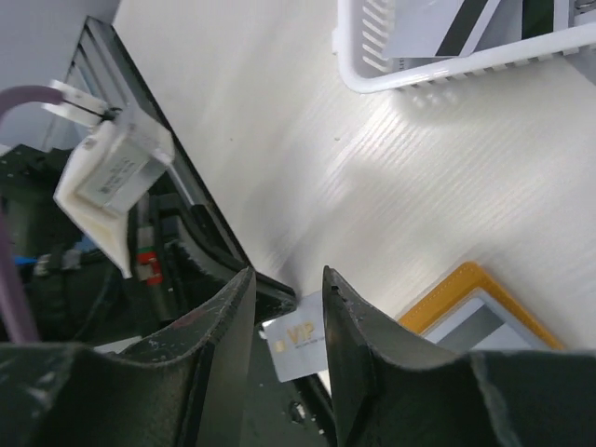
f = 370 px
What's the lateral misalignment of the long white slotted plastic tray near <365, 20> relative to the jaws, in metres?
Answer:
0.044m right.
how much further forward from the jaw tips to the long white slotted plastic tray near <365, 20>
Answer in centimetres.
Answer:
14.7cm.
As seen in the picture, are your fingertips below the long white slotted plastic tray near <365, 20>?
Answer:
Yes.
